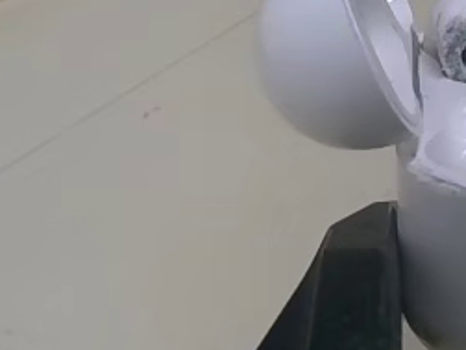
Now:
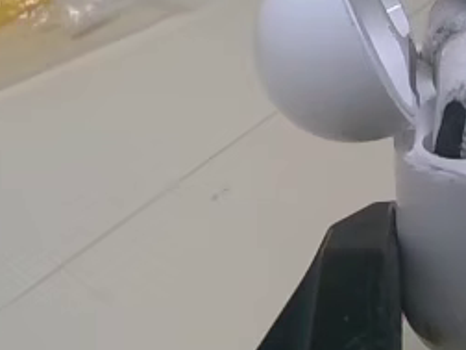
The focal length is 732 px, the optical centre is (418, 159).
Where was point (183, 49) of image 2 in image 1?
out of view
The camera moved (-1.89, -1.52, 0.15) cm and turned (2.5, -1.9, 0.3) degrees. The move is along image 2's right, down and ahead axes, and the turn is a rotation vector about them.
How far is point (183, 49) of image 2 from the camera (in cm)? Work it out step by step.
Same point in image 1: out of view, so can't triangulate
Estimated depth ≈ 45.4 cm
